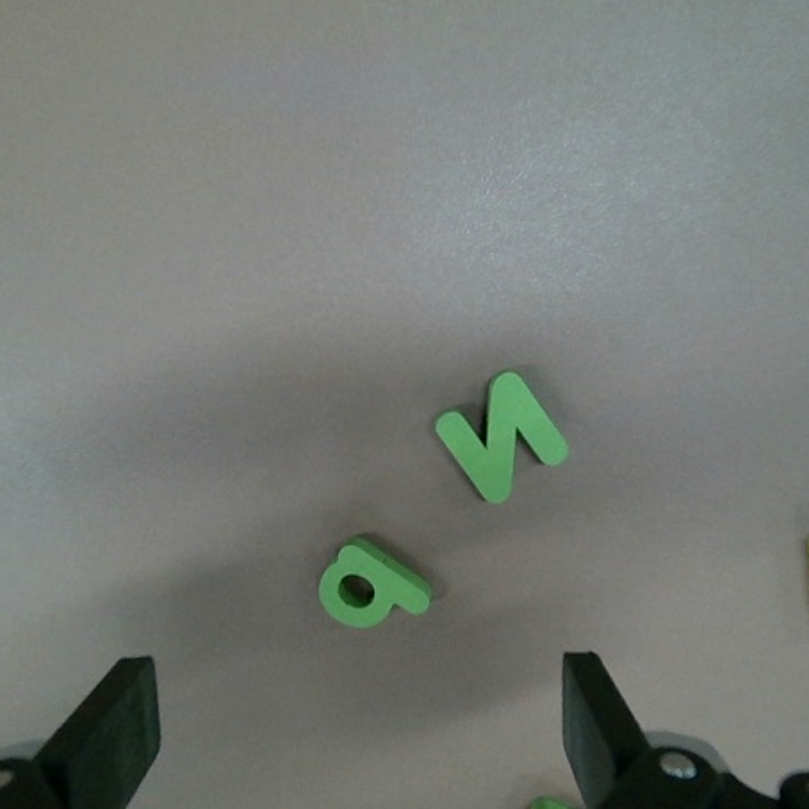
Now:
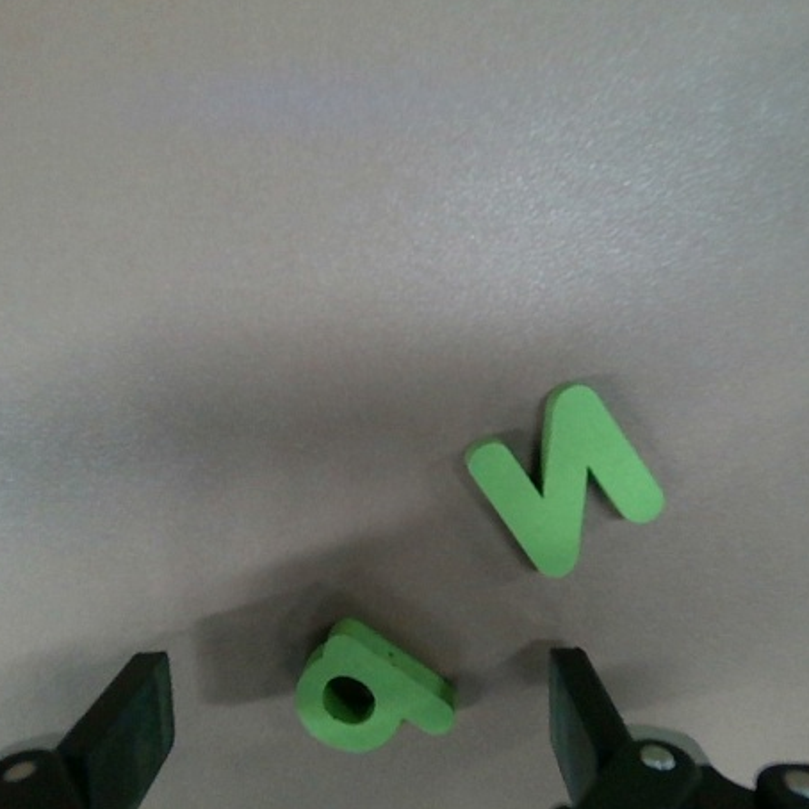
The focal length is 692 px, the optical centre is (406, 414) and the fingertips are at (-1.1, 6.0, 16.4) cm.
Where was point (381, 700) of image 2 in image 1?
[379, 591]
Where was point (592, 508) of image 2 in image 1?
[521, 456]
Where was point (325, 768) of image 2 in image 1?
[340, 643]
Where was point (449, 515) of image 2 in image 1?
[424, 463]
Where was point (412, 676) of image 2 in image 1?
[400, 573]
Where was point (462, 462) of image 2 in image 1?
[432, 426]
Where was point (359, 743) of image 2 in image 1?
[364, 621]
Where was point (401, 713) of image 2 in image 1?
[393, 599]
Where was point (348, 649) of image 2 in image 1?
[355, 555]
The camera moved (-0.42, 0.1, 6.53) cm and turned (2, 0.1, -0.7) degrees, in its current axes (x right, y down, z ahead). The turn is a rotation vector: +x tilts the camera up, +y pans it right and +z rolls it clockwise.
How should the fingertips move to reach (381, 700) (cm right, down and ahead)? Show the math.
Match in image 1: (379, 591)
Lens distortion: small
With the camera's turn undone = (379, 591) rotated by (-2, -0.1, 0.7) degrees = (375, 617)
Parallax in y = 617 - 700 = -83 px
Pixels from centre = 617 - 414 = 203 px
Depth = (focal length * move down - pixels from centre * move ahead) / parallax = (692 * 0.1 - 203 * 6.53) / (-83) = (69.2 - 1325.59) / (-83) = -1256.39 / (-83) = 15.1 cm
Right of the camera = (x - centre x) * depth / focal length = (381 - 406) * 15.1 / 692 = -0.5 cm
Down from the camera = (y - centre y) * depth / focal length = (700 - 414) * 15.1 / 692 = 6.2 cm
Offset = (right, down, depth) - fingertips = (-0.5, 6.2, 15.1) - (-1.1, 6.0, 16.4) = (0.6, 0.2, -1.3) cm
Between the fingers? yes
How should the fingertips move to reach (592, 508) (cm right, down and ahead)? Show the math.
Match in image 1: (521, 456)
Lens distortion: small
With the camera's turn undone = (521, 456) rotated by (-2, -0.1, 0.7) degrees = (519, 482)
Parallax in x = 519 - 592 = -73 px
Pixels from centre = 519 - 406 = 113 px
Depth = (focal length * move right - pixels from centre * move ahead) / parallax = (692 * (-0.42) - 113 * 6.53) / (-73) = (-290.64 - 737.89) / (-73) = -1028.53 / (-73) = 14.1 cm
Right of the camera = (x - centre x) * depth / focal length = (592 - 406) * 14.1 / 692 = 3.8 cm
Down from the camera = (y - centre y) * depth / focal length = (508 - 414) * 14.1 / 692 = 1.9 cm
Offset = (right, down, depth) - fingertips = (3.8, 1.9, 14.1) - (-1.1, 6.0, 16.4) = (4.9, -4.1, -2.3) cm
Between the fingers? no
